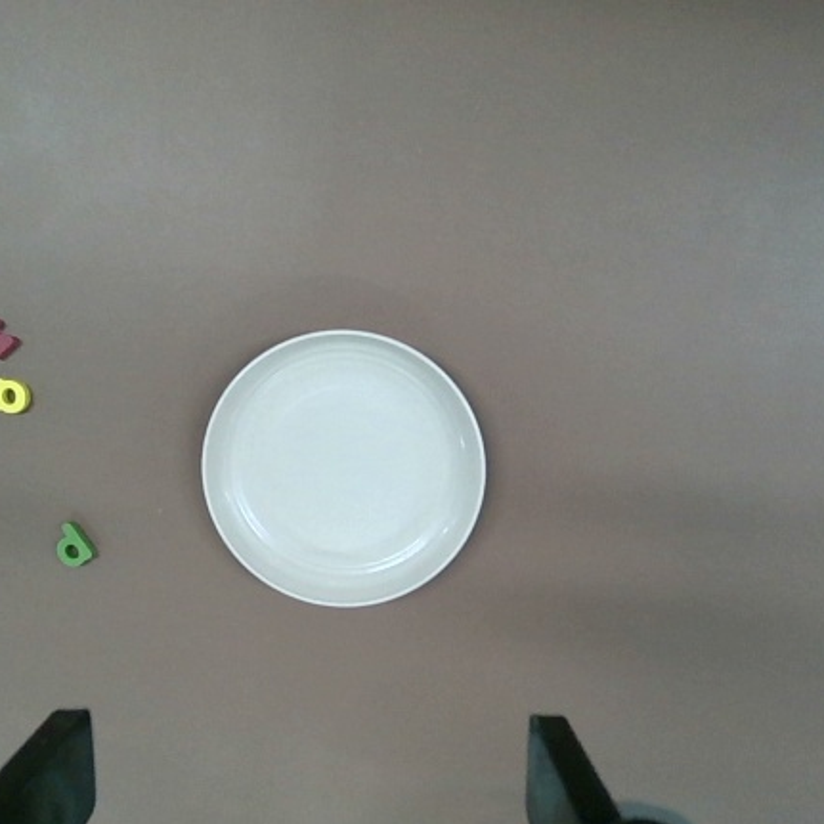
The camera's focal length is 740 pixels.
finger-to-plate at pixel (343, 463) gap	37.8 cm
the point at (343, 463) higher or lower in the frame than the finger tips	higher
